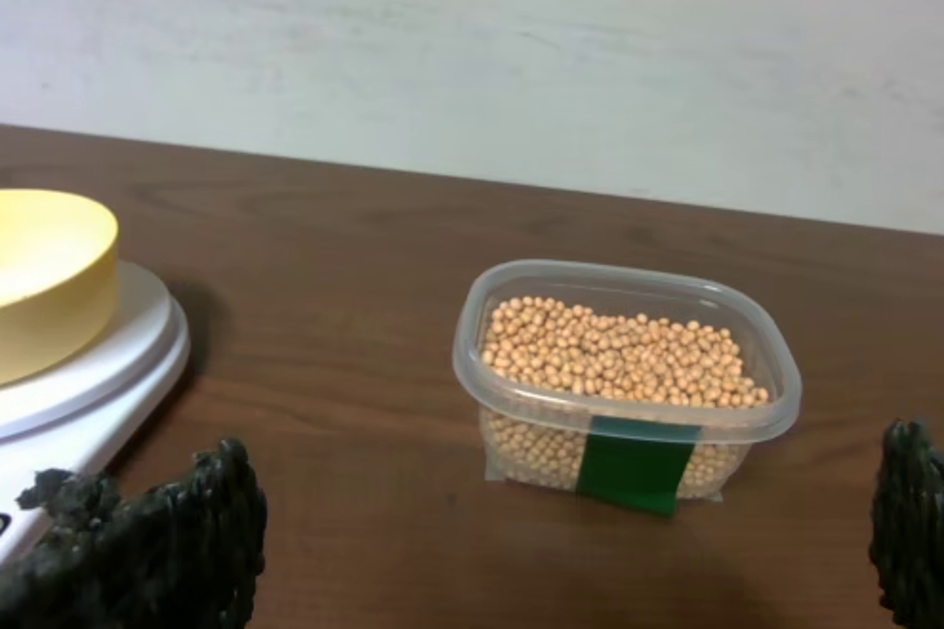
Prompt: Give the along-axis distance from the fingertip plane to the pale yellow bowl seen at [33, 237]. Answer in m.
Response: 0.223 m

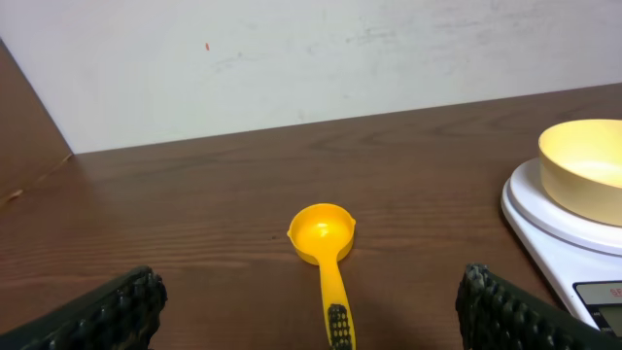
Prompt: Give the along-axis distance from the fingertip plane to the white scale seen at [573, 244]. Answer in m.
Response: 0.136 m

